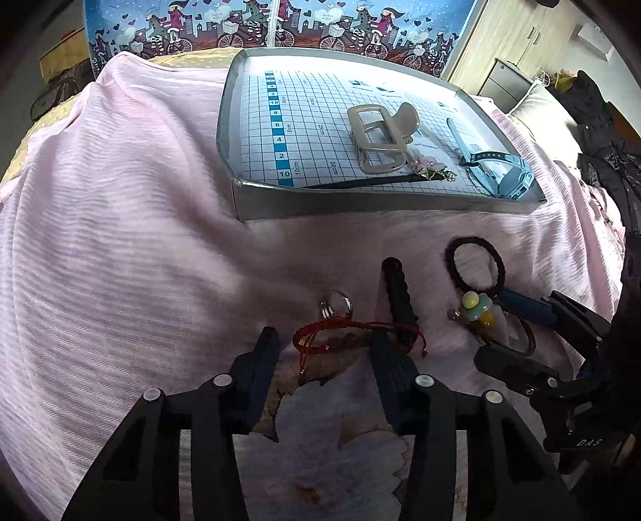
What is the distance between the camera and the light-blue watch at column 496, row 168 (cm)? Roughly 24.3 centimeters.
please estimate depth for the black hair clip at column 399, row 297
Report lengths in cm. Somewhere near 13.7 centimeters.
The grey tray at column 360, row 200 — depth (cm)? It's about 14.3 centimeters away.
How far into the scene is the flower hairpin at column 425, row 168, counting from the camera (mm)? Depth: 178 millimeters.
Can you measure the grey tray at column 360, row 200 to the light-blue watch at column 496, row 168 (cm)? 24.8 centimeters or so.
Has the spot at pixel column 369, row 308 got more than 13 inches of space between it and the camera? Nope.
